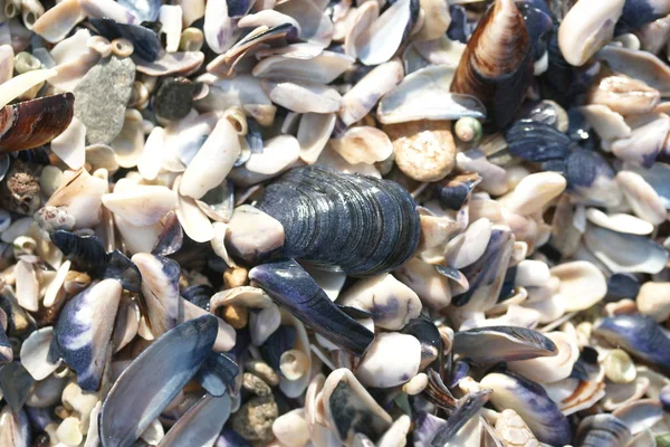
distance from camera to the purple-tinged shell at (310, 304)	24.7 cm
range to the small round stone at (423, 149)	27.3 cm
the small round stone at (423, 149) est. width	1.6 cm
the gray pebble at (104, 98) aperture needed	1.3 cm
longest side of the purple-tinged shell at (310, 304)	3.0 cm
